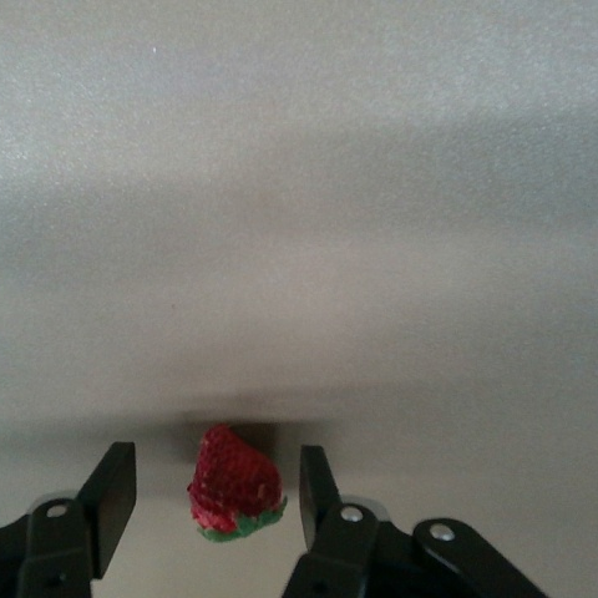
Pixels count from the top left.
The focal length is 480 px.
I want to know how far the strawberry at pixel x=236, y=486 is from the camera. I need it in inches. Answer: Looks like 6.0 in.
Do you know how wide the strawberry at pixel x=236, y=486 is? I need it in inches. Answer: My estimate is 1.1 in.
